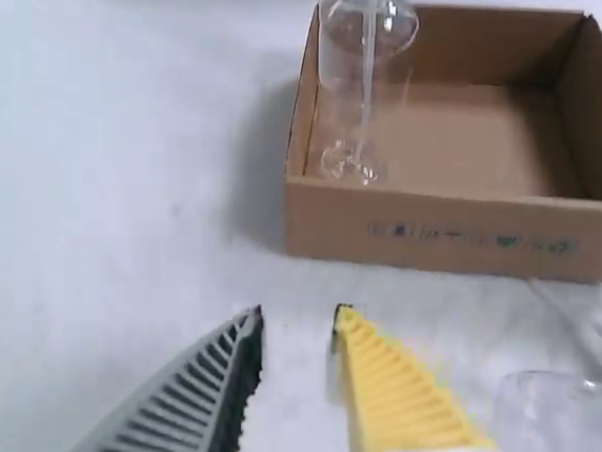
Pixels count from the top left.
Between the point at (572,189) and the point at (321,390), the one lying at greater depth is the point at (572,189).
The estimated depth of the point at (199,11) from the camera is 395 mm.
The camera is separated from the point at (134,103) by 313 mm.
